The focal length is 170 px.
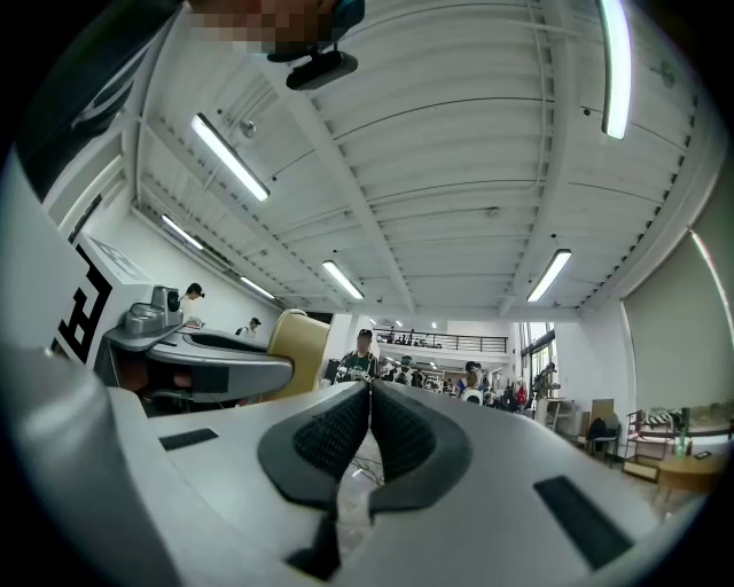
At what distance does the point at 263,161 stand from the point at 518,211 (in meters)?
2.978

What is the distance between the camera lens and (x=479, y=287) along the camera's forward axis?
9.366 feet

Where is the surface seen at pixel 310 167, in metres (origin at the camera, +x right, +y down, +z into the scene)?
(-0.659, -1.392, 1.623)

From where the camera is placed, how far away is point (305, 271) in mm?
3654

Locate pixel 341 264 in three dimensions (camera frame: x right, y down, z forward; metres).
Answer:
(-0.539, -0.550, 3.228)

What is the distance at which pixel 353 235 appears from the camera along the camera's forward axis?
248.7 cm

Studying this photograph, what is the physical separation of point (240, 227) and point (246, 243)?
53.7 cm

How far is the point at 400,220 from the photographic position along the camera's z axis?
6.736 feet

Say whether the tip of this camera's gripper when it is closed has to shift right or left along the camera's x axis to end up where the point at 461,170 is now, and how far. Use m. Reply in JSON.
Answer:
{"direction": "right", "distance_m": 0.872}

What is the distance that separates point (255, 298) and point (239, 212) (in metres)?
3.339

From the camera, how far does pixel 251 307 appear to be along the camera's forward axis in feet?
15.832

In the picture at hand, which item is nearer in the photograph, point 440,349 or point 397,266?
point 397,266

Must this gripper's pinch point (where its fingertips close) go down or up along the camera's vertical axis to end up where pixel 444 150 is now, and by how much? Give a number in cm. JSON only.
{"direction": "up", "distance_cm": 132.1}

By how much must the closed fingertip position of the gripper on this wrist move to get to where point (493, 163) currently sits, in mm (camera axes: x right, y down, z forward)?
(1130, -1232, 1041)

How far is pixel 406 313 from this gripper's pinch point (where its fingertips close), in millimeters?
4175

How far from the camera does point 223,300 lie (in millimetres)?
4149

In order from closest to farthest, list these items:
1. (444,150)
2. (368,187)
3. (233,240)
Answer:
(444,150), (368,187), (233,240)

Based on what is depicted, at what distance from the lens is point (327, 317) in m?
4.792

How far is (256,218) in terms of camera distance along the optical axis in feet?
8.202

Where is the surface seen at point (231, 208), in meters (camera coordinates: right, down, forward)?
(-2.262, -1.394, 2.217)

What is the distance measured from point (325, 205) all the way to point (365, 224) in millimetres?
600

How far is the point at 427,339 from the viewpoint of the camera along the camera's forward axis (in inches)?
215.15

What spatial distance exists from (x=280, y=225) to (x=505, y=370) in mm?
8205

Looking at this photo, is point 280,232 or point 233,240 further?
point 233,240

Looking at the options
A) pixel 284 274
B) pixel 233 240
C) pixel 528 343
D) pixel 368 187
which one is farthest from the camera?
pixel 528 343

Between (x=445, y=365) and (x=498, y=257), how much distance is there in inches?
181.89

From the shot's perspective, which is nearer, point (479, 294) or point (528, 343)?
point (479, 294)
